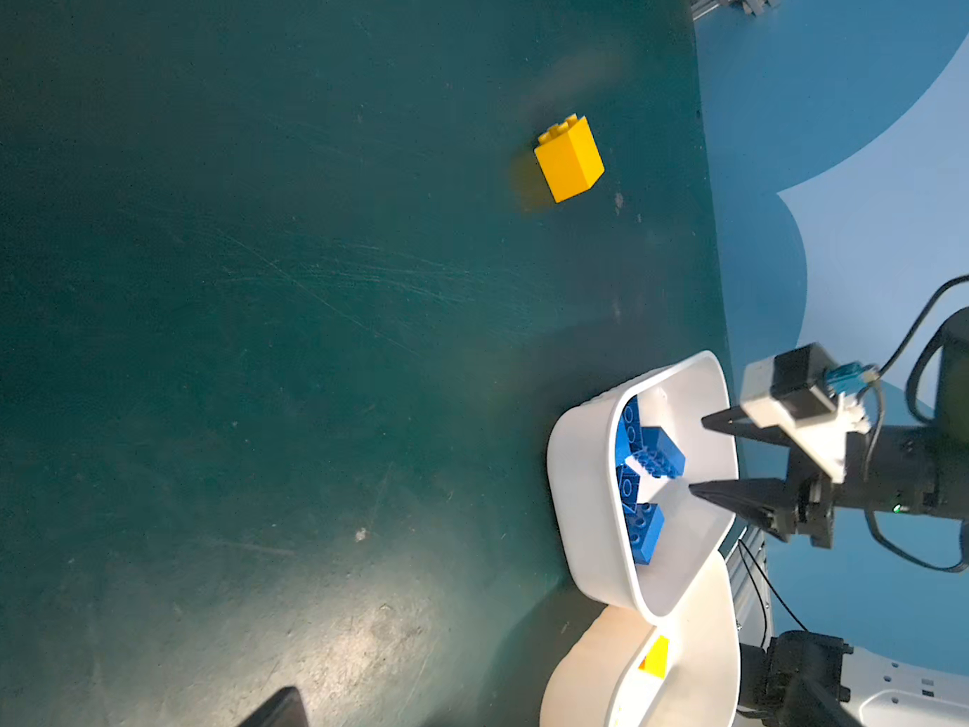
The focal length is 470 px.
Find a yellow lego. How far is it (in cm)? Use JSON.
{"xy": [566, 154], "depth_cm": 33.8}
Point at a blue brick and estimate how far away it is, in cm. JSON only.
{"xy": [660, 455], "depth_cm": 42.7}
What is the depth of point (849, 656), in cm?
47.6
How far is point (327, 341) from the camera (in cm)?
22.0
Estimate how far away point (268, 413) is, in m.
0.20
